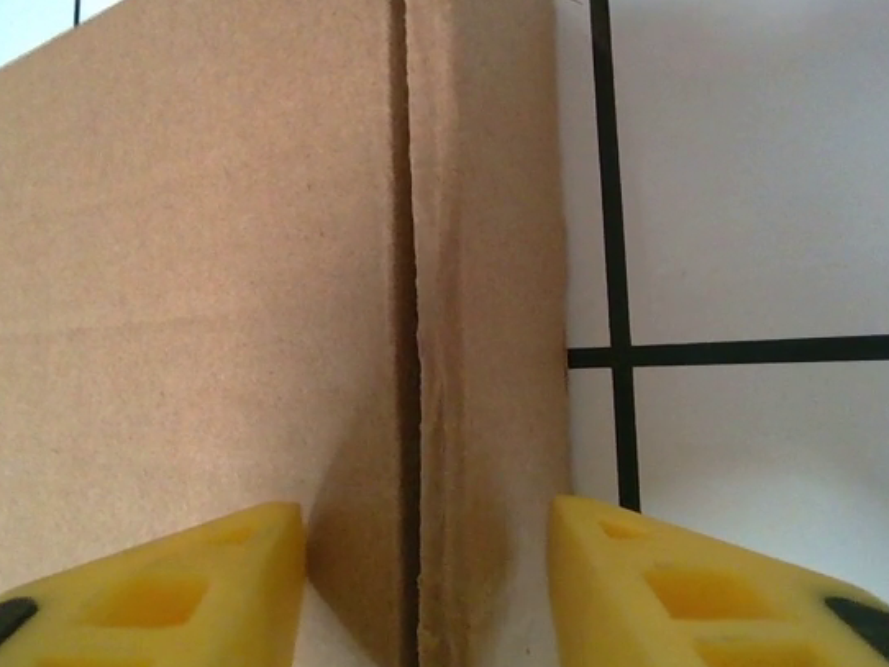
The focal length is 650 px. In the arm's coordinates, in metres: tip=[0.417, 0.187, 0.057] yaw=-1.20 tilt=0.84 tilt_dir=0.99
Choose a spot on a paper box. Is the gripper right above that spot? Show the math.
Paper box: at (168, 272)
Going straight down, the gripper lands at: (425, 534)
Offset right in the picture ~ -0.053 m
Offset up in the picture ~ 0.045 m
Picture right, in the arm's axes = (cos(yaw), sin(yaw)) = (cos(-1.20), sin(-1.20)) = (0.362, -0.932)
Picture up, in the arm's axes = (-sin(yaw), cos(yaw)) = (0.932, 0.362)
Move = offset right * picture right + offset up * picture up = -0.053 * (0.362, -0.932) + 0.045 * (0.932, 0.362) = (0.023, 0.066) m
Goal = tip + move = (0.417, 0.187) + (0.023, 0.066) = (0.440, 0.253) m
Length of the move = sqrt(0.023**2 + 0.066**2) = 0.070 m
Lined up (within 0.02 m)? 0.070 >= 0.02, so no
